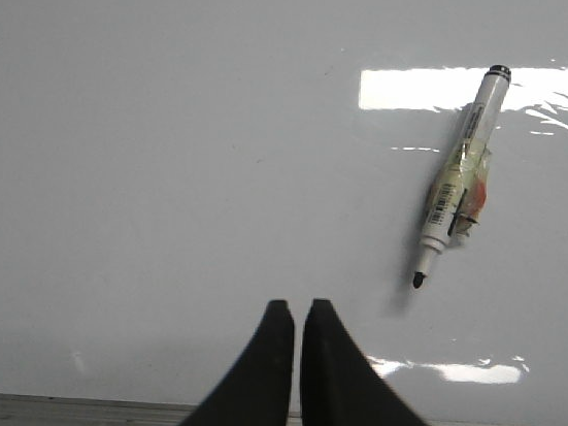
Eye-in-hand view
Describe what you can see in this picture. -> A slim, marker-like object with a pale body and dark ends rests at a slant against a plain, light grey surface. Bright patches of light fall on the surface, and a dark shape pokes up from the bottom edge of the view.
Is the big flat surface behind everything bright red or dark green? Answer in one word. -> Grey.
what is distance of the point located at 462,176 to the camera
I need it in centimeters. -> 26.8
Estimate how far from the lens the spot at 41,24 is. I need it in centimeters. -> 32.5
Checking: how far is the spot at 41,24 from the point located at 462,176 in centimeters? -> 27.4
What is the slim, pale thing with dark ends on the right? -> It looks like a marker.
